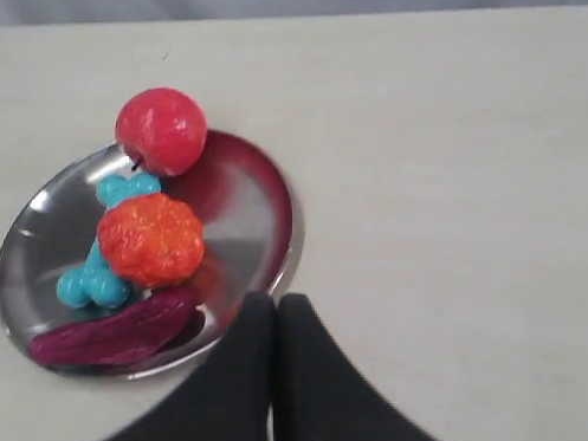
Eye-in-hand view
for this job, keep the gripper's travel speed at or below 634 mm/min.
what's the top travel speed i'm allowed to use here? the top travel speed is 634 mm/min.
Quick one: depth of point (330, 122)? 559 mm.
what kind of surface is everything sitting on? a pale, light-coloured tabletop
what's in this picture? a round metal dish on a pale table holding a few colourful toy-like items, with a dark gripper at the bottom of the view.
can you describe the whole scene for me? a shiny round metal dish sits on the left side of a pale table, holding a red apple-like item, a bumpy red-orange one, a blue knobbly bone-shaped one and a long dark purplish-red one. the right side of the table is empty. a dark, blurry gripper pokes in from the bottom edge.
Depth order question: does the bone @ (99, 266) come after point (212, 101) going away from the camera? No.
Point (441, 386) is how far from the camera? 389 mm.
